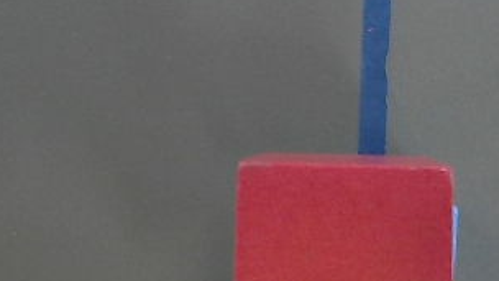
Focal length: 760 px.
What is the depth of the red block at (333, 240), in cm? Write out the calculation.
Actual size ≈ 5.0 cm
Edge pixels: (237, 240), (454, 242)
Size in pixels = √((454 − 237)² + (242 − 240)²) = 217 px
Depth = focal length × actual size / size in pixels = 760 × 5.0 / 217 = 17.5 cm
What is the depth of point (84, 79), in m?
0.286
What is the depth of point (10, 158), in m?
0.286
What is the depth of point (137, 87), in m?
0.284
